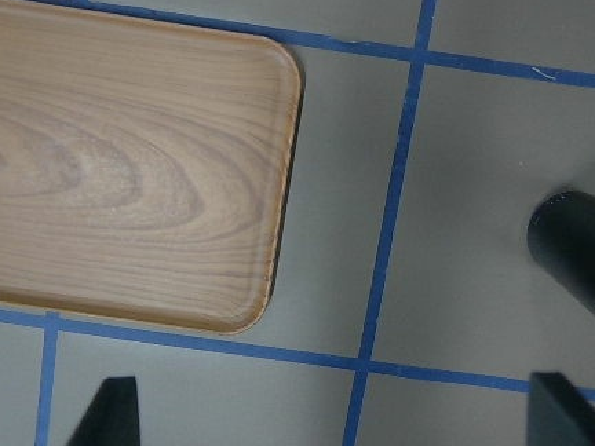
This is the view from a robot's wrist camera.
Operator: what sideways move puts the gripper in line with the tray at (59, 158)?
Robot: 17.5 centimetres left
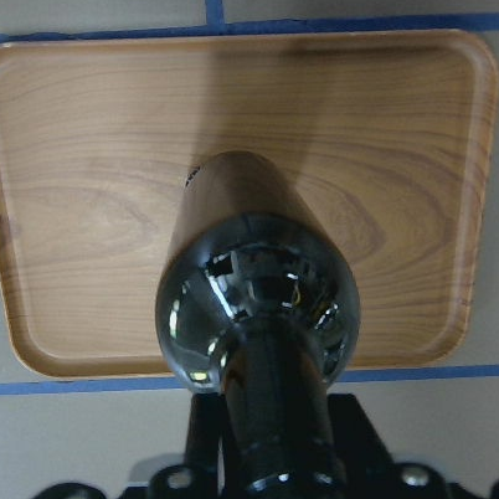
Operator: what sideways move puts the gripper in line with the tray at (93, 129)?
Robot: 9.7 centimetres left
